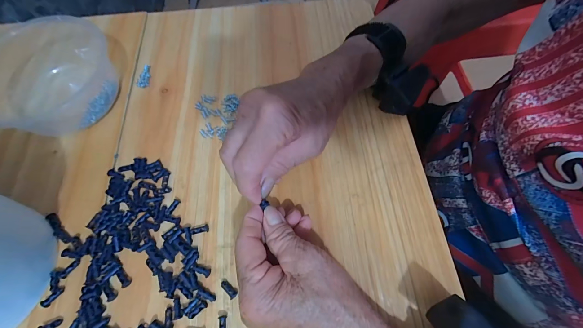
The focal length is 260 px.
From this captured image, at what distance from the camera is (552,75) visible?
200 millimetres

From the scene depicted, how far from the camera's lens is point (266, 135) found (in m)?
0.18

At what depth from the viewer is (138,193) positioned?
10.15 inches

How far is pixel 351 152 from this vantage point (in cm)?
27.8

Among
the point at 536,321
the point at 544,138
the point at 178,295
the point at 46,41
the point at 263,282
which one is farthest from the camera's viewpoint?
the point at 46,41

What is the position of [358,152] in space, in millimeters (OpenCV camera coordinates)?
(73, -13, 280)

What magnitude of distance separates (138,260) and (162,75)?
0.22 meters

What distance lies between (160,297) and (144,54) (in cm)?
30.0

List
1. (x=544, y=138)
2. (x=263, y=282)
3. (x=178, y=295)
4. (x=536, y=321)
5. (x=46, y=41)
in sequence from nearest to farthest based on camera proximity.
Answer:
(x=263, y=282)
(x=544, y=138)
(x=178, y=295)
(x=536, y=321)
(x=46, y=41)

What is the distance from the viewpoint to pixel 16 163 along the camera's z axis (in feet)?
0.93

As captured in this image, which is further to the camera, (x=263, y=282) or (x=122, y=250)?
(x=122, y=250)

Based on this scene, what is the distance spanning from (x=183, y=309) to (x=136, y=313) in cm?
4.0

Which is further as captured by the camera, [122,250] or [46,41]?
[46,41]

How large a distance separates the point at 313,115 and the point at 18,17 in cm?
70.2

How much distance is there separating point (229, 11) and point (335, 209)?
0.33 m

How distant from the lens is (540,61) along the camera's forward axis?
8.22 inches

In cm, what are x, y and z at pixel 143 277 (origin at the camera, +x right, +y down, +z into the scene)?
(-13.1, 10.0, 22.8)

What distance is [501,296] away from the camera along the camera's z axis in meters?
0.27

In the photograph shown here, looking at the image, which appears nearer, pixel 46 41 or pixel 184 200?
pixel 184 200

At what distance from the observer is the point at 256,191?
19.8 cm

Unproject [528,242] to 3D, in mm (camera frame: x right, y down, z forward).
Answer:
(199, 66, 215)

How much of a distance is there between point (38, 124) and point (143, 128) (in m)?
0.11

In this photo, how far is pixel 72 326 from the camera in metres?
0.21
